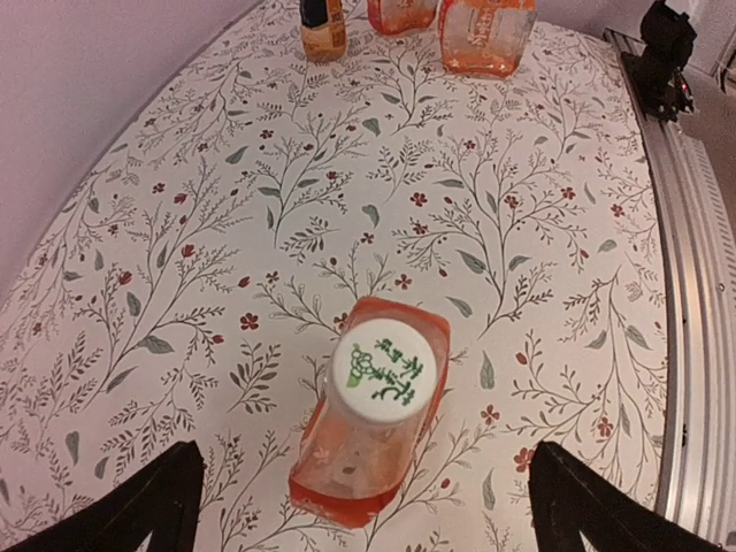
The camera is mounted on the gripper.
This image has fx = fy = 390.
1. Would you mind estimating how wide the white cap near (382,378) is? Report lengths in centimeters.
2.9 cm
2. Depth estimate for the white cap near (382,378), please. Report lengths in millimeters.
99 mm
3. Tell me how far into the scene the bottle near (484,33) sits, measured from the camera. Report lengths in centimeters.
43.4 cm
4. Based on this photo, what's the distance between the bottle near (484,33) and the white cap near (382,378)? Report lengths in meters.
0.501 m
